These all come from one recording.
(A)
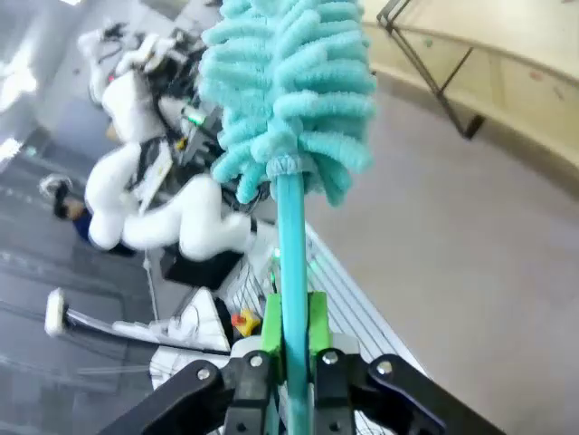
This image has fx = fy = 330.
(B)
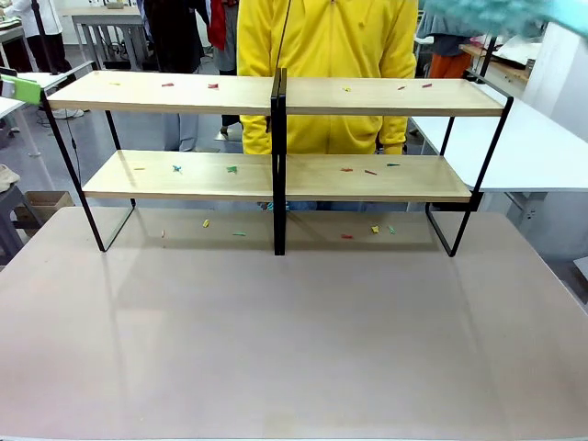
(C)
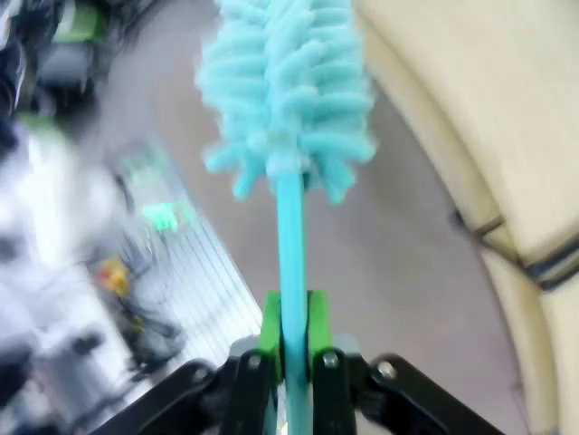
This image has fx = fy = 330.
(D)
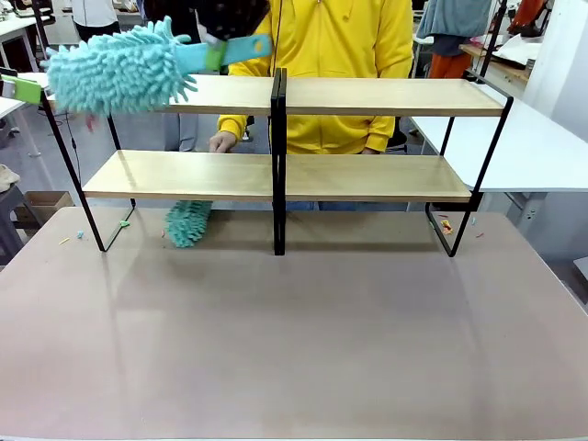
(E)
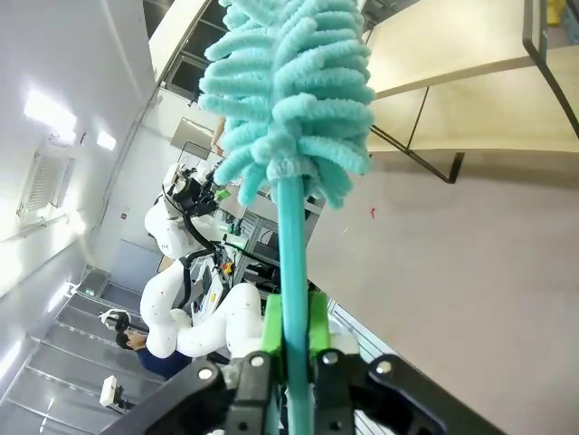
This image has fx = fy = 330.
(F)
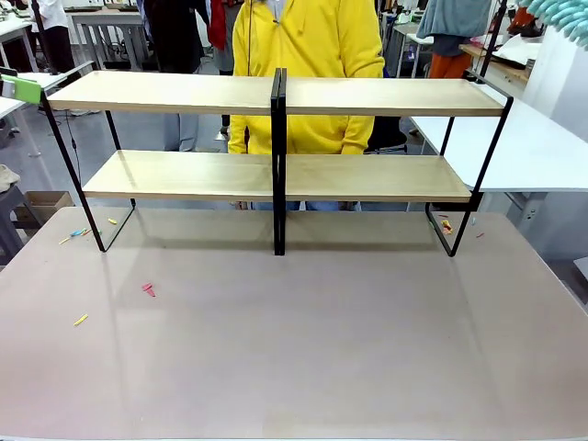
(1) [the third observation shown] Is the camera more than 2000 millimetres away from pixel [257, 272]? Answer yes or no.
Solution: No
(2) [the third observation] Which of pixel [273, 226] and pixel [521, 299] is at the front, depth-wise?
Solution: Going with pixel [521, 299].
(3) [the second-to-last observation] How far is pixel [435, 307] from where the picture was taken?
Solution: I'd say 636 millimetres.
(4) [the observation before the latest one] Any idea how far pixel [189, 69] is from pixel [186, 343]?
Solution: Approximately 7010 millimetres.
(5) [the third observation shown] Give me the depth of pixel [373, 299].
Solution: That's 581 millimetres.
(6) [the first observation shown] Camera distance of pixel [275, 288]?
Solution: It's about 1073 millimetres away.
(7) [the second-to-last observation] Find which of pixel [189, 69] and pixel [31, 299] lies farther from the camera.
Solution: Pixel [189, 69].
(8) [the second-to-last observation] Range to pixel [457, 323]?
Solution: The depth is 572 millimetres.
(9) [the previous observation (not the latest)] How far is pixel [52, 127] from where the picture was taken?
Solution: Pixel [52, 127] sits about 2447 millimetres away.
